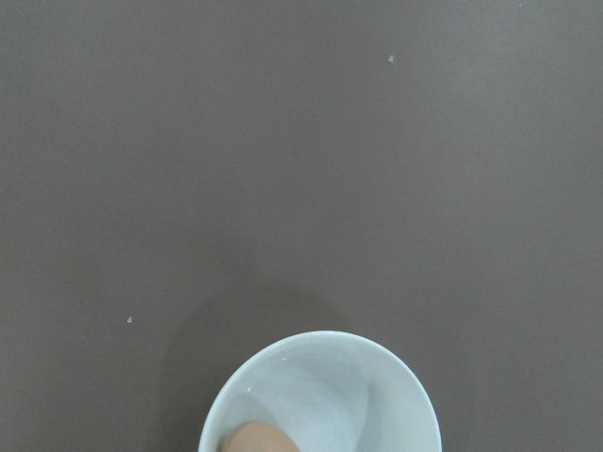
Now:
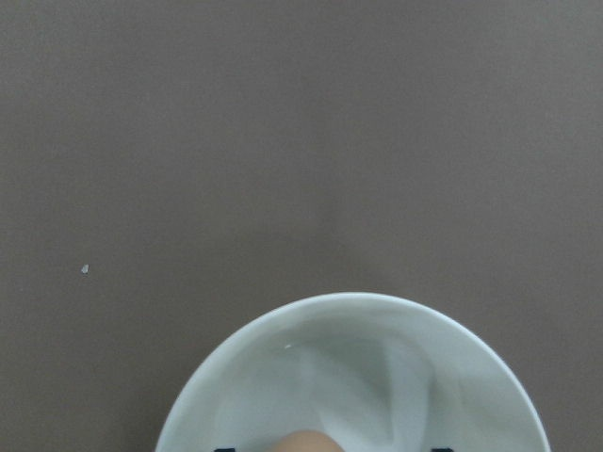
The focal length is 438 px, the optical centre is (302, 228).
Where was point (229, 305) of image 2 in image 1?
[233, 337]
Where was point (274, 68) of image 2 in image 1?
[260, 166]
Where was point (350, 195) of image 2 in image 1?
[316, 256]
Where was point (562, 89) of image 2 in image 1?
[458, 179]
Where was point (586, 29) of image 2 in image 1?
[475, 135]
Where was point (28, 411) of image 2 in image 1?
[92, 419]
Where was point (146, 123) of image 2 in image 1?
[169, 208]
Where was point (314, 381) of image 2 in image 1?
[293, 387]
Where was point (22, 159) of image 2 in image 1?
[78, 236]
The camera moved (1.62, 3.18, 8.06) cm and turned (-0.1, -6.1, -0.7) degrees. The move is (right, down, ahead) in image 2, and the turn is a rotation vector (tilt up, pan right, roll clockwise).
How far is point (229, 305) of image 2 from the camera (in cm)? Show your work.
Match in image 1: (233, 337)
Lens distortion: small
Corrected for the turn = (233, 337) rotated by (0.1, 6.1, 0.7) degrees = (279, 334)
Parallax in x = 279 - 229 = 50 px
Pixels from centre = 279 - 302 = -23 px
Depth = (focal length × move right - pixels from centre × move ahead) / parallax = (438 × 1.62 - (-23) × 8.06) / 50 = (709.56 - (-185.38)) / 50 = 894.94 / 50 = 17.9 cm
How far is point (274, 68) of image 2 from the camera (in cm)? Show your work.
Match in image 1: (260, 166)
Lens distortion: small
Corrected for the turn = (260, 166) rotated by (0.1, 6.1, 0.7) degrees = (308, 165)
Parallax in y = 165 - 68 = 97 px
Pixels from centre = 165 - 228 = -63 px
Depth = (focal length × move down - pixels from centre × move ahead) / parallax = (438 × 3.18 - (-63) × 8.06) / 97 = (1392.84 - (-507.78)) / 97 = 1900.62 / 97 = 19.6 cm
